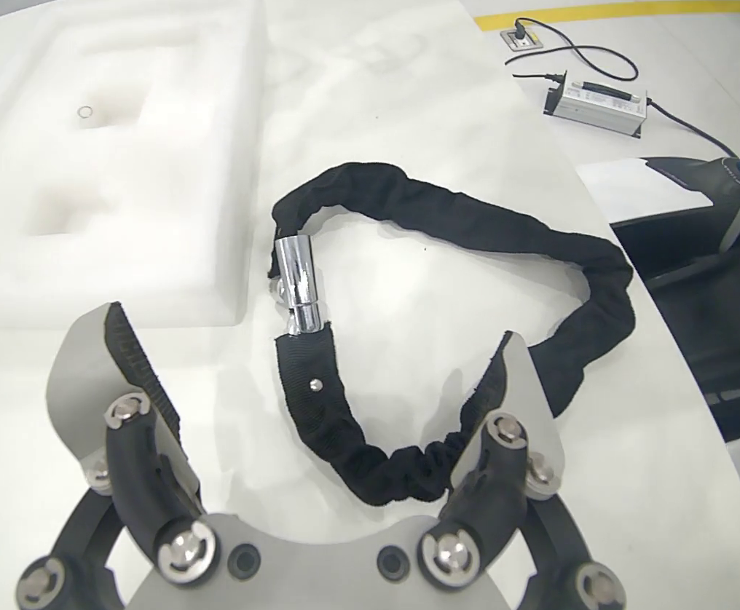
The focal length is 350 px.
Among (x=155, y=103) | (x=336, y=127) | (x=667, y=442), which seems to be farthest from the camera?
(x=336, y=127)

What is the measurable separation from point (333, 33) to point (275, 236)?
0.818ft

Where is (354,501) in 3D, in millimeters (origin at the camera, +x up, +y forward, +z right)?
(-92, 160, -7)

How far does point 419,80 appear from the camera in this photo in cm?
29.8

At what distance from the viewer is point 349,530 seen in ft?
0.504

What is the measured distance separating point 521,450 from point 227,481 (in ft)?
0.449

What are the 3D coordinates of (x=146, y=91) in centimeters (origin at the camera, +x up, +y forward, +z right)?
(15.7, 23.2, -16.1)

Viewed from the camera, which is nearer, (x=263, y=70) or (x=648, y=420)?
(x=648, y=420)

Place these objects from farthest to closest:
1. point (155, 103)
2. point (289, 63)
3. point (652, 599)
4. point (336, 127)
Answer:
point (289, 63) > point (336, 127) > point (155, 103) > point (652, 599)

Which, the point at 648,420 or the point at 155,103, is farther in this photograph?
the point at 155,103

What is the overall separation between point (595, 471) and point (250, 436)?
0.168m

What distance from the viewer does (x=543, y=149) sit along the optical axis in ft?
0.880

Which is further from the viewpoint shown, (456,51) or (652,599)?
(456,51)

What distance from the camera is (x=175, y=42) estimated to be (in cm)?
26.1

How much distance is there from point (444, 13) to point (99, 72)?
318 millimetres

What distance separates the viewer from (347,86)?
0.957 ft

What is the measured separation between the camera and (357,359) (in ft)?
0.627

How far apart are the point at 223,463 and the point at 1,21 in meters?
0.585

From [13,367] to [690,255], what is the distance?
76.8 centimetres

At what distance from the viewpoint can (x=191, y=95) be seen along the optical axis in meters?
0.226

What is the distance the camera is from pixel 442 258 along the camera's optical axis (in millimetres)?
224

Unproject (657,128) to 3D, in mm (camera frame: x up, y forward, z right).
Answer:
(535, 1122, 871)

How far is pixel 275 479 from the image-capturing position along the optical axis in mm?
160
